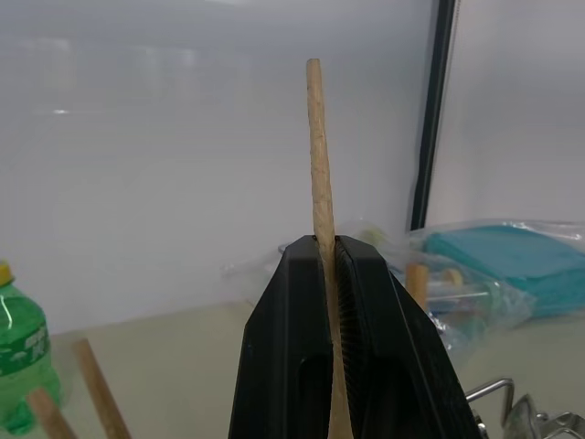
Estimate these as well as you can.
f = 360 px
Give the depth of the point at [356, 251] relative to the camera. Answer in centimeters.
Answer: Its depth is about 8.1cm.
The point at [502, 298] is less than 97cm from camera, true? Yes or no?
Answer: yes
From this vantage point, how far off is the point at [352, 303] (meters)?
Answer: Somewhere near 0.071m.
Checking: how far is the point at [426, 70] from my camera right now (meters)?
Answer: 0.865m from the camera.
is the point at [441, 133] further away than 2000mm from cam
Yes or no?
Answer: no
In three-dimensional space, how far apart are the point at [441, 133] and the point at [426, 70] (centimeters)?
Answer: That's roughly 15.9cm.
